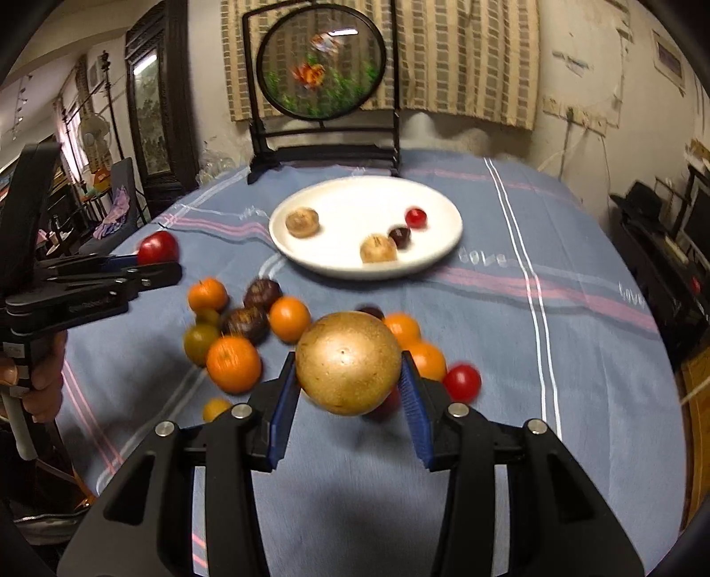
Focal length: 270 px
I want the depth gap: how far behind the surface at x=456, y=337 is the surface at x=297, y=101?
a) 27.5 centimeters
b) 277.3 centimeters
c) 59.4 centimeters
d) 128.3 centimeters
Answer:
a)
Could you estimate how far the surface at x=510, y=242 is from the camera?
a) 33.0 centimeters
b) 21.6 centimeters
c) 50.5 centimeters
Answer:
a)
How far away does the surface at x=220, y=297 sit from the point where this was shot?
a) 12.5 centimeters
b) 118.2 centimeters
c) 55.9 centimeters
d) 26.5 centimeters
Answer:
d)
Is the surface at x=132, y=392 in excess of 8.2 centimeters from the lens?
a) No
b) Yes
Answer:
b)
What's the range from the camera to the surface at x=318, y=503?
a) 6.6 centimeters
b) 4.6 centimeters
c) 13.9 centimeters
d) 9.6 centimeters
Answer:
c)
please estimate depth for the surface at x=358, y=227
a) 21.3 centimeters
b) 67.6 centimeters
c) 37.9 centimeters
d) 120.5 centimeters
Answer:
c)
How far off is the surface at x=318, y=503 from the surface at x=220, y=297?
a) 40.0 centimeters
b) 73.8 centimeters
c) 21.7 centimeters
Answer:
c)
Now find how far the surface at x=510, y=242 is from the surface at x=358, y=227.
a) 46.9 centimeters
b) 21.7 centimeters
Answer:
b)
